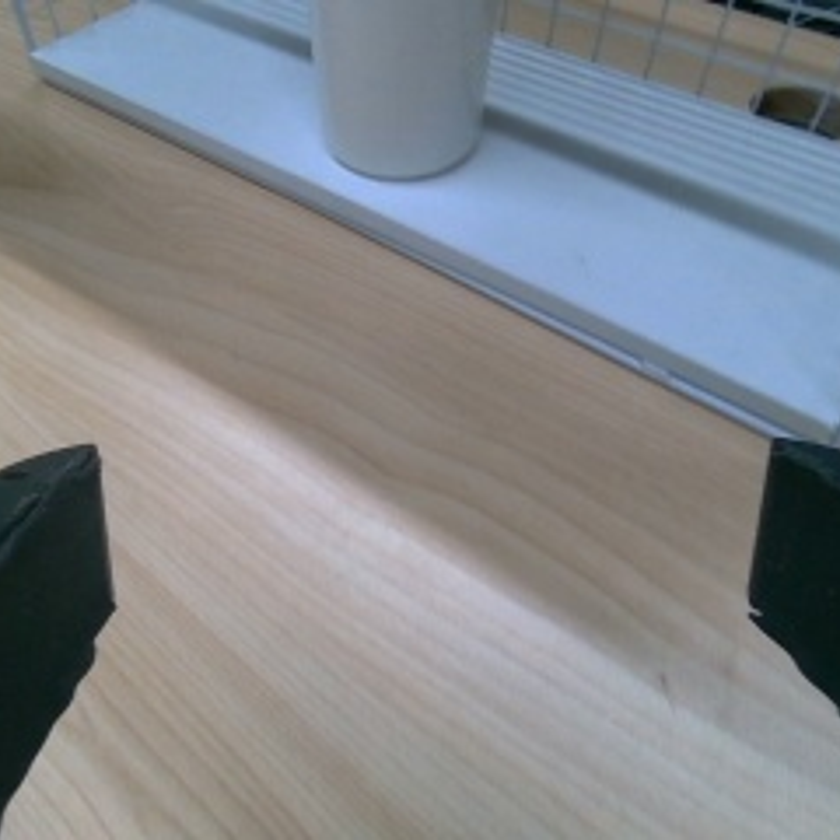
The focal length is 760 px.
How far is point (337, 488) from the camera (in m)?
0.231
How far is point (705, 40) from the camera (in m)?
0.400
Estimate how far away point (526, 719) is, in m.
0.189
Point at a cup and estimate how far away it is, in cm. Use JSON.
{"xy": [400, 50], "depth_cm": 25.7}
